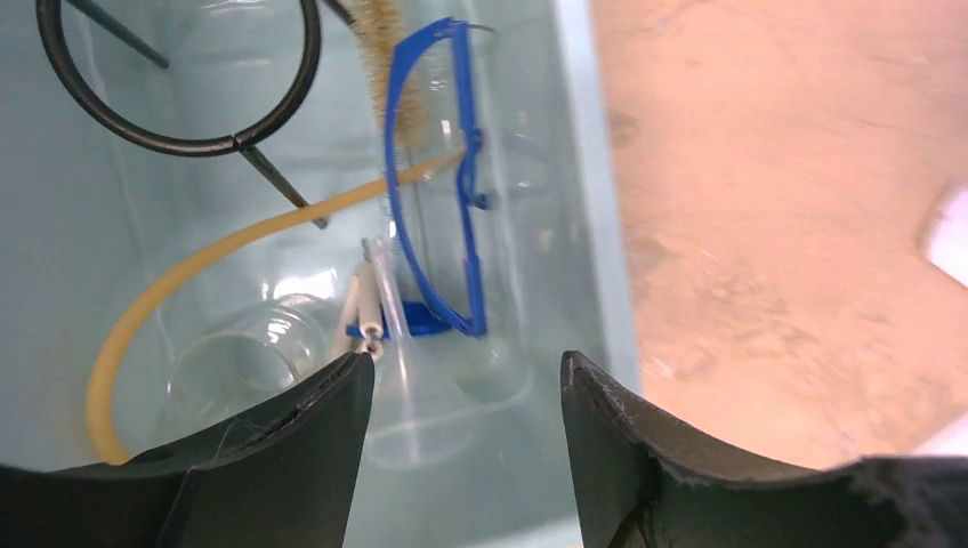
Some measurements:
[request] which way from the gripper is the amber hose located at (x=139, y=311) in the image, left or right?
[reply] left
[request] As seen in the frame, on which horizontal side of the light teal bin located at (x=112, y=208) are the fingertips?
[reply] right
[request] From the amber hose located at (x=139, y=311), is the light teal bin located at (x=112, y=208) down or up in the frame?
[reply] up
